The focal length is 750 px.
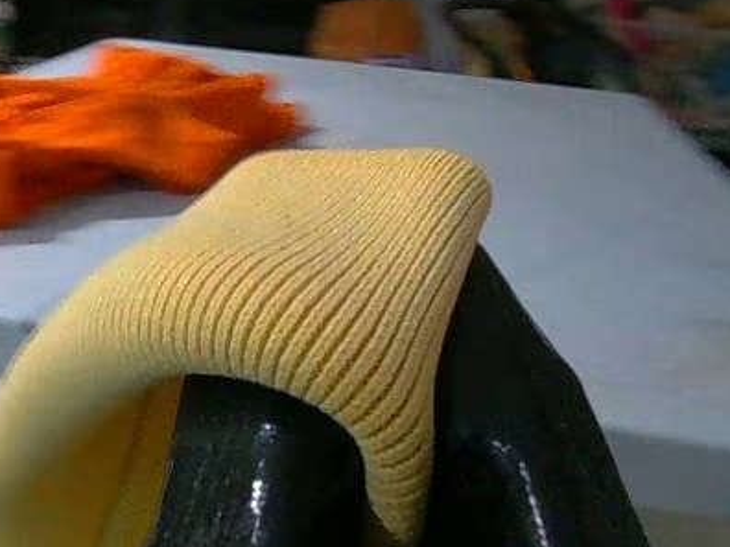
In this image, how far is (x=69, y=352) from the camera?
69 millimetres

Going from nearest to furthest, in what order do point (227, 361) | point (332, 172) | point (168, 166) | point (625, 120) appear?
point (227, 361), point (332, 172), point (168, 166), point (625, 120)

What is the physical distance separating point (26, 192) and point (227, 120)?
7.51 inches

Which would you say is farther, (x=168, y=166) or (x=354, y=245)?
(x=168, y=166)

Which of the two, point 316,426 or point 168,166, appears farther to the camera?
point 168,166

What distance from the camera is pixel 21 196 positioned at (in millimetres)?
433

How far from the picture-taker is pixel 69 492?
8.5 cm

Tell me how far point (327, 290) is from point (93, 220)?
0.41 m

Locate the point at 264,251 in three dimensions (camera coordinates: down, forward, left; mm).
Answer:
(-2, 65, 9)

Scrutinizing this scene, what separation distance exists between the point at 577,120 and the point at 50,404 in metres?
0.86

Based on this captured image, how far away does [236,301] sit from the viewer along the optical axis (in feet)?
0.20

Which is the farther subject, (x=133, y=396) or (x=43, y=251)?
(x=43, y=251)

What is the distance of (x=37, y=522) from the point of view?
8.8cm

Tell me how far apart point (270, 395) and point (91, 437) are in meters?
0.03

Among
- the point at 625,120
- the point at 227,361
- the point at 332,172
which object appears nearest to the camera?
the point at 227,361

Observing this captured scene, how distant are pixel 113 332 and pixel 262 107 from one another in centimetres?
57.7

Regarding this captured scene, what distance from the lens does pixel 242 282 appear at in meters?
0.06

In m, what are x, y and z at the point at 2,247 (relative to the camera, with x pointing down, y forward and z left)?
(-0.014, 0.396, 0.198)

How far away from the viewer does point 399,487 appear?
0.205 ft

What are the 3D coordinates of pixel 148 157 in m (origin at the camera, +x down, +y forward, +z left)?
(-0.077, 0.488, 0.145)

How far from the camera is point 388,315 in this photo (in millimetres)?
62

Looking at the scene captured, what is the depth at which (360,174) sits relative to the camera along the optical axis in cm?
8.3
